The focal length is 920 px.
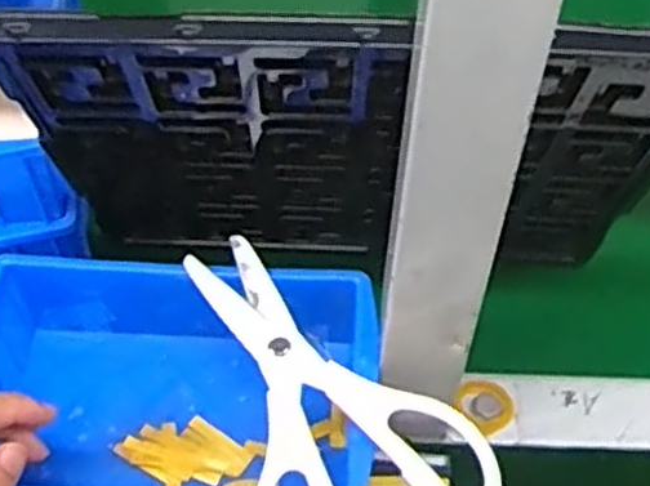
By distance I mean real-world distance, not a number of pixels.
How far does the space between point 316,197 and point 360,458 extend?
151mm

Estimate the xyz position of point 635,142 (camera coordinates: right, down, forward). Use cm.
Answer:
(14.2, -4.6, 41.9)

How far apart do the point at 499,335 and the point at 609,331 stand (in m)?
0.065

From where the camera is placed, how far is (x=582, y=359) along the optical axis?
0.520 m

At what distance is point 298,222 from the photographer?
0.534 meters

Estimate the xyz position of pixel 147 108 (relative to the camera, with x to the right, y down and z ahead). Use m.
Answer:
(-0.077, -0.058, 0.402)

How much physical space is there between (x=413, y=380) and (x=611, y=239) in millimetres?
206

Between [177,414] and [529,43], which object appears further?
[177,414]

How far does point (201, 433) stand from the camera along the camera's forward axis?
0.475 meters

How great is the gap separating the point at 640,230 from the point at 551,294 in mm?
81

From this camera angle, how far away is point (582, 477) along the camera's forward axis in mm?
466

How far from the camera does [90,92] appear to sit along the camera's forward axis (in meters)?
0.385

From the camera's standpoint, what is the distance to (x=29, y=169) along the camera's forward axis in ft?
1.531

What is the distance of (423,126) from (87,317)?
257mm

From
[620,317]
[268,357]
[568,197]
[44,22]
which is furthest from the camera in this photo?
[620,317]

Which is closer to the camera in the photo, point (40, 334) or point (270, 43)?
point (270, 43)

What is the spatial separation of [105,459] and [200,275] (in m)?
0.106

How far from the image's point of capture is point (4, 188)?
47.3cm

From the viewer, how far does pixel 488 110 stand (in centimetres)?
31.0

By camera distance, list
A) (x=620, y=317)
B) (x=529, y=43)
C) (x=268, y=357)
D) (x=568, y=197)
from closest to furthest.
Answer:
(x=529, y=43) → (x=268, y=357) → (x=568, y=197) → (x=620, y=317)

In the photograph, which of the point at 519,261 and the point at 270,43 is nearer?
the point at 270,43

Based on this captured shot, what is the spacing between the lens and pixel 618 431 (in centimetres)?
48.7

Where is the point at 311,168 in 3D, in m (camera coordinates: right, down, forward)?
(-0.007, -0.037, 0.456)
